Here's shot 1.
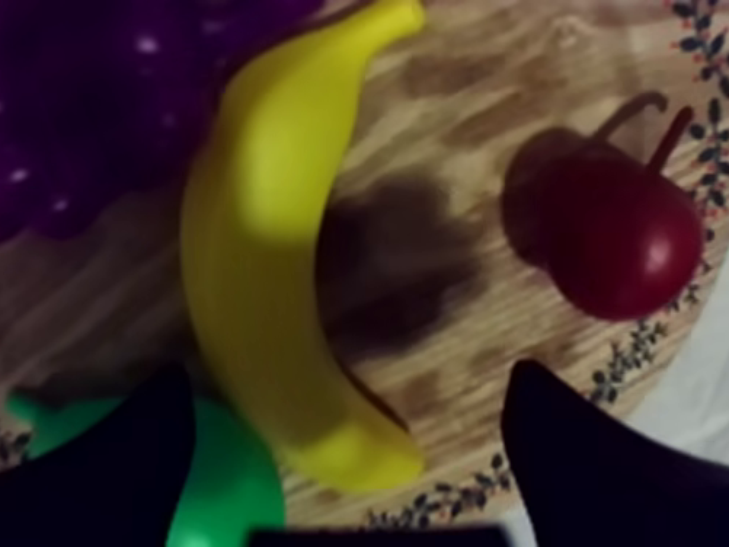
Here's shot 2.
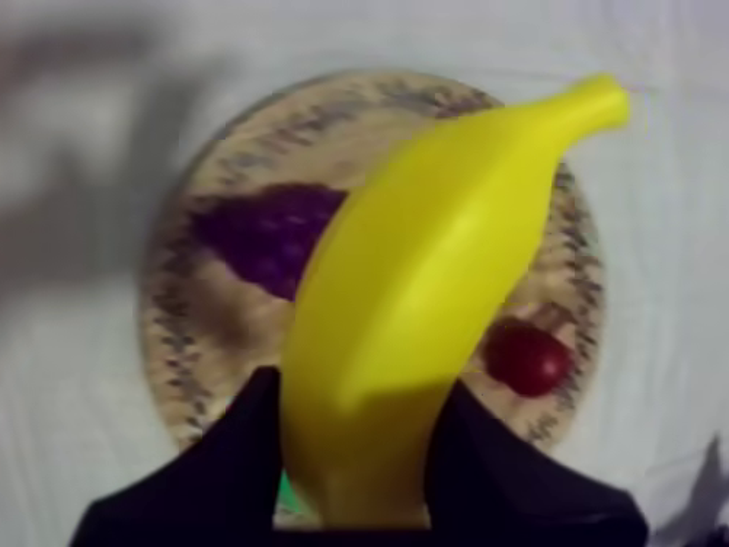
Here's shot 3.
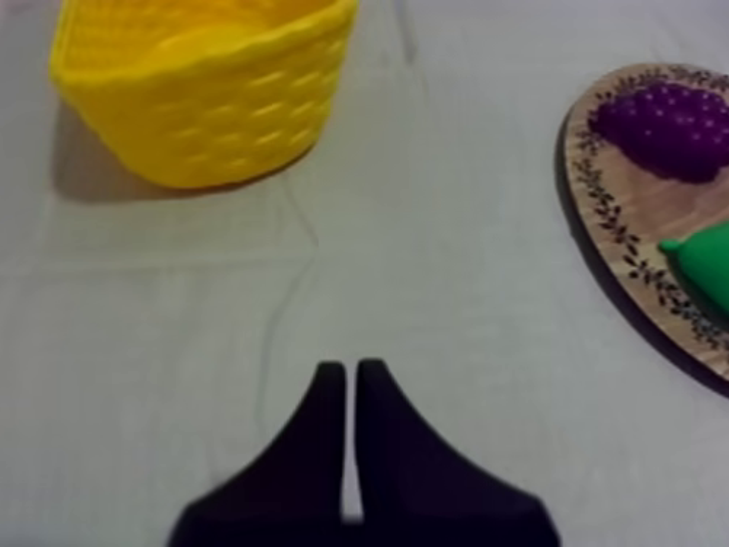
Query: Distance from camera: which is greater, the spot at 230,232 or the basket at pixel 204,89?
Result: spot at 230,232
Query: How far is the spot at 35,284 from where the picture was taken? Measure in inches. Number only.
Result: 12.8
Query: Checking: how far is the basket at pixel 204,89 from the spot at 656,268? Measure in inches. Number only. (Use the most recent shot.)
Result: 11.4
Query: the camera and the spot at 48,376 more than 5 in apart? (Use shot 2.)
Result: yes
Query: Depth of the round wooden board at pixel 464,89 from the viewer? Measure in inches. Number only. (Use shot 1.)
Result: 6.0
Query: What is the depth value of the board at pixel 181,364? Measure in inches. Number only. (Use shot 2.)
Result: 12.8
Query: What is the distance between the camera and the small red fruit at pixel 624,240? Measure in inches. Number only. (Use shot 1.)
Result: 5.2
